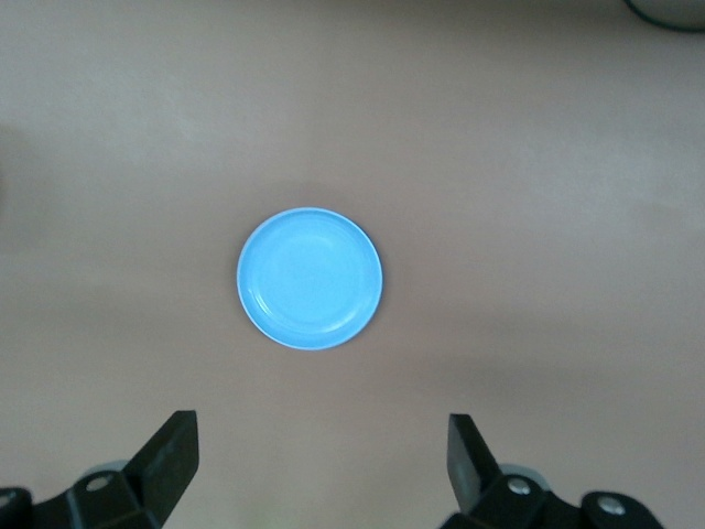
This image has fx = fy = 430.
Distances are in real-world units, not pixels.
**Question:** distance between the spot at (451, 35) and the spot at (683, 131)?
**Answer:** 35.0 cm

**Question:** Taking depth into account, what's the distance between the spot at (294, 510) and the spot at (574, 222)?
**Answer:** 60.6 cm

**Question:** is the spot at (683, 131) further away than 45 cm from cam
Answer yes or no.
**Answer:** yes

